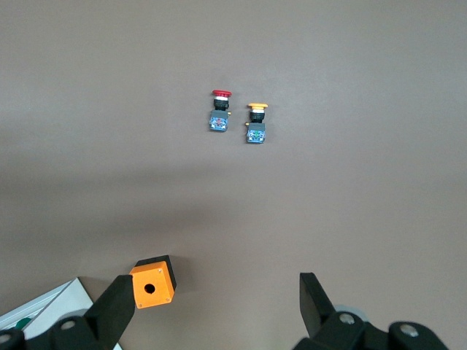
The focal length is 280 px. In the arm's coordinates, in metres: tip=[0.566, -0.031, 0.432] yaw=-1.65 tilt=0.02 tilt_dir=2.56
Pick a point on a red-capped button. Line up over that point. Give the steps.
Red-capped button: pixel (219, 110)
Where the gripper would land: (230, 176)
Gap right in the picture ≈ -0.021 m
Gap up in the picture ≈ 0.133 m
Picture right, in the arm's axes = (cos(yaw), sin(yaw)) = (cos(-1.65), sin(-1.65)) = (-0.079, -0.997)
Picture up, in the arm's axes = (-sin(yaw), cos(yaw)) = (0.997, -0.079)
Move = gap right * picture right + gap up * picture up = -0.021 * (-0.079, -0.997) + 0.133 * (0.997, -0.079) = (0.134, 0.010) m
Goal = tip + move = (0.566, -0.031) + (0.134, 0.010) = (0.700, -0.021) m
Length of the move = sqrt(0.134^2 + 0.010^2) = 0.134 m
Lined up before the move (within 0.02 m)? 0.134 >= 0.02, so no
